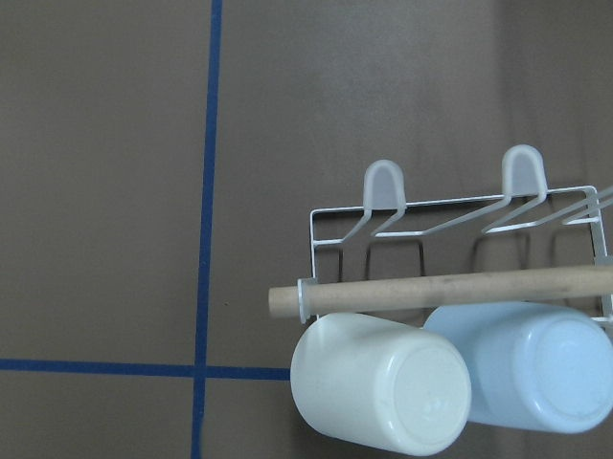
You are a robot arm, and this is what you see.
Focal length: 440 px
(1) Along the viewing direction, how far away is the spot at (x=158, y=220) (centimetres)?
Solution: approx. 39.0 cm
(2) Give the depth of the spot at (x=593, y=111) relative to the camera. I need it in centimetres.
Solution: approx. 36.7 cm
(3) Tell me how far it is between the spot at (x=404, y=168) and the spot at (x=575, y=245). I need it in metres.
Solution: approx. 0.150 m
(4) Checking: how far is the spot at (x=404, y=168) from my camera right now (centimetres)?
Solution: approx. 37.5 cm
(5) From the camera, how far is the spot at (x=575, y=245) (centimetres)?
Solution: approx. 35.8 cm
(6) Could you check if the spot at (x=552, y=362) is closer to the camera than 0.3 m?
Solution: yes
